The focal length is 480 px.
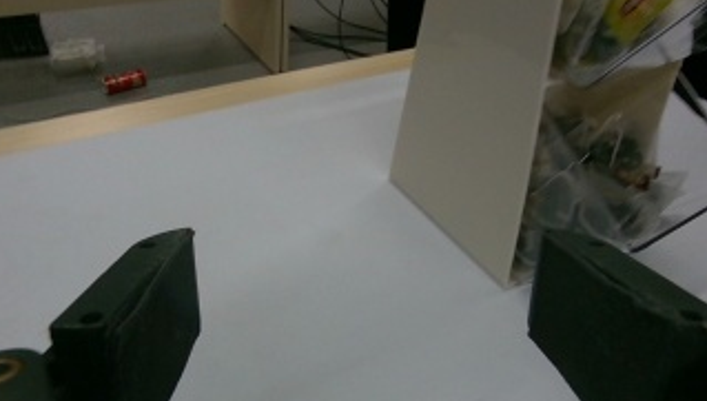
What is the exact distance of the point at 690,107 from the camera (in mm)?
317

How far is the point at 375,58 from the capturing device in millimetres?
577

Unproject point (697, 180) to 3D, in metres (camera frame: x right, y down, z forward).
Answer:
(0.212, -0.012, 0.307)

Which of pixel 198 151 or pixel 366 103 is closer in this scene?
pixel 198 151

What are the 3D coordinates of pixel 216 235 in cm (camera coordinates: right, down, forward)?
(-9.2, 2.4, 31.6)

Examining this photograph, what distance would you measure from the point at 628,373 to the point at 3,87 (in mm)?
2035

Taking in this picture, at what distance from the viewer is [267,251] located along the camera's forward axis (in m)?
0.312

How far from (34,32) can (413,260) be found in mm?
2072

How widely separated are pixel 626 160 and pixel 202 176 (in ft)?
0.971

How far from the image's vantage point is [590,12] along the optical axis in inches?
8.91

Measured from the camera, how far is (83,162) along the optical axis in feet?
1.170

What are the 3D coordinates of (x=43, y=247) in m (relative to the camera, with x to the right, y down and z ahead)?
(-0.196, 0.029, 0.291)

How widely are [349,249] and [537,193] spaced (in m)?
0.121

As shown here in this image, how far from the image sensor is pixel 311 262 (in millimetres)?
310

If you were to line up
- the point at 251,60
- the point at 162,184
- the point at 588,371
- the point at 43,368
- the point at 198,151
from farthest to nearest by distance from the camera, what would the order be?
the point at 251,60 → the point at 198,151 → the point at 162,184 → the point at 588,371 → the point at 43,368

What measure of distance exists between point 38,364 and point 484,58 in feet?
0.845

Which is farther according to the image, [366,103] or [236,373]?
[366,103]

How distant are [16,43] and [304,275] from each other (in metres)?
2.062

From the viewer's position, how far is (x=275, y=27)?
5.791 ft

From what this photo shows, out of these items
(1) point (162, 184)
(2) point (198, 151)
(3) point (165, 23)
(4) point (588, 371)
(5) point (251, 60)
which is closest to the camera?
(4) point (588, 371)

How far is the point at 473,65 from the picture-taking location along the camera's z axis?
0.277 meters

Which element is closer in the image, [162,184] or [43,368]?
[43,368]

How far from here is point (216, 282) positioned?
0.945ft
